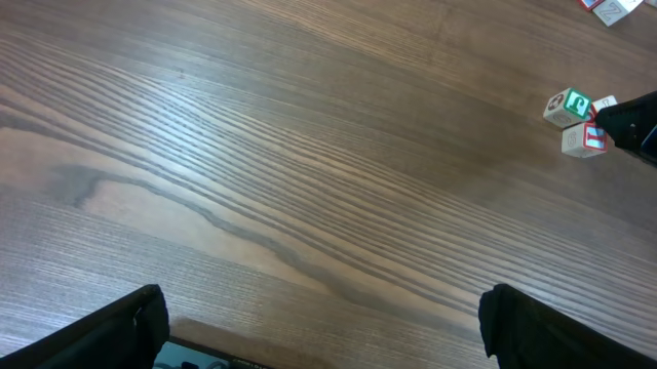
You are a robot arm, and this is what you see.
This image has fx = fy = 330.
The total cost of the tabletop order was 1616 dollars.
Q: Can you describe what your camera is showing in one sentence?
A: A brown wood-grain surface with a few letter blocks toward the right, black gripper fingers at the bottom corners, and other dark objects at the edges.
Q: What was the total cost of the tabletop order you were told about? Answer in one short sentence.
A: The total cost was 1616 dollars.
Q: Who is nearer to the camera, the spot at x=572, y=168 or the spot at x=627, y=128? Answer in a sentence.
A: It looks like the spot at x=627, y=128 is nearer.
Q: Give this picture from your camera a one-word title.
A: Blocks
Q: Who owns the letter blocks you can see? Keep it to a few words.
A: I can't tell from a photo.
